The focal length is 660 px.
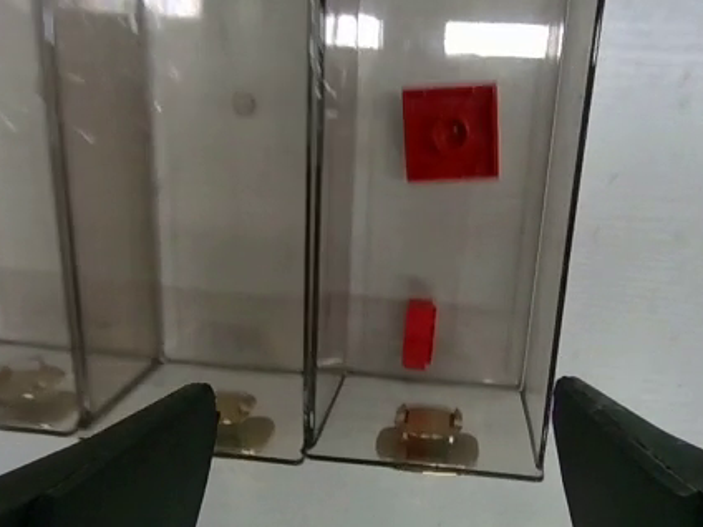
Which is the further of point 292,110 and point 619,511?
point 292,110

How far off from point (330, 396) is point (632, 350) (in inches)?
4.83

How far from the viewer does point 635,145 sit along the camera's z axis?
23.7cm

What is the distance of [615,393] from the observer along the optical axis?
0.853ft

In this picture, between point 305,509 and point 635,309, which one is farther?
point 305,509

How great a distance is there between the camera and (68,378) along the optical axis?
27.1cm

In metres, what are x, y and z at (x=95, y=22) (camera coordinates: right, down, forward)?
(-0.084, -0.079, 0.228)

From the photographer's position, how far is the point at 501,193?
24.9 centimetres

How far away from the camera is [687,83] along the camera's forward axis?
0.23 m

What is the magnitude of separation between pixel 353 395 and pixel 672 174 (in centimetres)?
14.8

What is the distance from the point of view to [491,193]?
24.9 cm

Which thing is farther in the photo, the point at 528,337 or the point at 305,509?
the point at 305,509

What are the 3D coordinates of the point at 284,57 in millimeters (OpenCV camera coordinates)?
(-24, -76, 250)

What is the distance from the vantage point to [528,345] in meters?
0.26

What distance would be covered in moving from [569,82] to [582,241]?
0.06 m

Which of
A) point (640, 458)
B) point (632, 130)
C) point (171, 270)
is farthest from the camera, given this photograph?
point (171, 270)

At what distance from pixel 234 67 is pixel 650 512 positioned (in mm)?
218

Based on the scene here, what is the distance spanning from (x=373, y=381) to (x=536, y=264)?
8.3cm

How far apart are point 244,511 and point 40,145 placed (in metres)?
0.18

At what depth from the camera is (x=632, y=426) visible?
4.11 inches

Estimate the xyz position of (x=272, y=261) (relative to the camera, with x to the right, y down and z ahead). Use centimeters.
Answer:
(-3.1, -0.1, 27.0)

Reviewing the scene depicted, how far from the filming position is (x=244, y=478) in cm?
29.8

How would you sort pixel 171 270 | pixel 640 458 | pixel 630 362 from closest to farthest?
pixel 640 458
pixel 630 362
pixel 171 270
